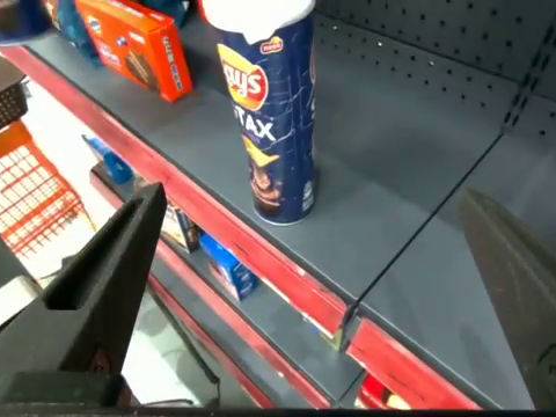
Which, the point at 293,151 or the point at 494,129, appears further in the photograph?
the point at 494,129

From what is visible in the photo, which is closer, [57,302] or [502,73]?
[57,302]

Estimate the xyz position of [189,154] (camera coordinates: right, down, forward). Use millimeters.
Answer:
(-103, -64, 453)

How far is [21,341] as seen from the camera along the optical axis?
0.232 ft

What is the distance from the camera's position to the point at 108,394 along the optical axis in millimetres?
63

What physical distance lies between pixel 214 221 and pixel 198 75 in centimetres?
24.6

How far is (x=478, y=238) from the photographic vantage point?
10.5 centimetres

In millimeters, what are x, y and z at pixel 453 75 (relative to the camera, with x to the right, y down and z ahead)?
(211, -160, 454)

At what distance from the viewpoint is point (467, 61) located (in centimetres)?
43.5

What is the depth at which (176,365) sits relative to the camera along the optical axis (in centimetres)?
123.8

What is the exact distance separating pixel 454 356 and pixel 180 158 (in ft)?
1.127

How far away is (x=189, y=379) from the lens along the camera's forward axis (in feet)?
3.952

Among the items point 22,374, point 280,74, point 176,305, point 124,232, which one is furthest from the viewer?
point 176,305

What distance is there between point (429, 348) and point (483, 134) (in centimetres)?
26.9

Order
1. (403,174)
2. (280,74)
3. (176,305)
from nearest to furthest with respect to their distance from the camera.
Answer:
(280,74) < (403,174) < (176,305)

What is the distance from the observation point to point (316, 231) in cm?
37.5

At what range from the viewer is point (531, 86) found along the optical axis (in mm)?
406

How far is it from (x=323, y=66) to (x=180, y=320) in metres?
0.960

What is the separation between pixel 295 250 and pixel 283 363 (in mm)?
433

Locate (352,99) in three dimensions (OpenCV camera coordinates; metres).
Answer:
(0.096, -0.140, 0.488)

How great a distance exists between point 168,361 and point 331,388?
76.7 cm

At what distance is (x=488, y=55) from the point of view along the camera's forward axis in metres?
0.414

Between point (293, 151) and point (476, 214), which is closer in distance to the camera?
point (476, 214)
